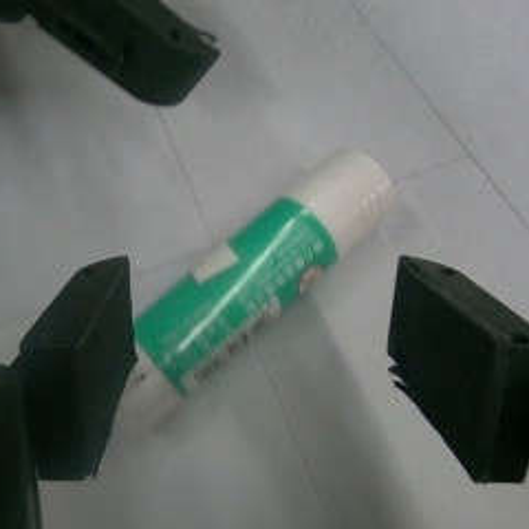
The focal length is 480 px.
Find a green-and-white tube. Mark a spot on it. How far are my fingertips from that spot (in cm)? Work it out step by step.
Where the fingertips would meet: at (257, 301), depth ≈ 11.2 cm
Green-and-white tube: at (250, 278), depth ≈ 12.2 cm
Ahead = object depth - fingertip depth = 12.2 - 11.2 = 1.0 cm
Right of the fingertips ≈ -0.1 cm
Down from the fingertips ≈ -0.5 cm
Straight-line distance = sqrt(ahead^2 + right^2 + down^2) = sqrt(1.0^2 + (-0.1)^2 + (-0.5)^2) = 1.1 cm
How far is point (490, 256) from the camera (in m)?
0.14
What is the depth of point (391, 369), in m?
0.13
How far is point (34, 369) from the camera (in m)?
0.07
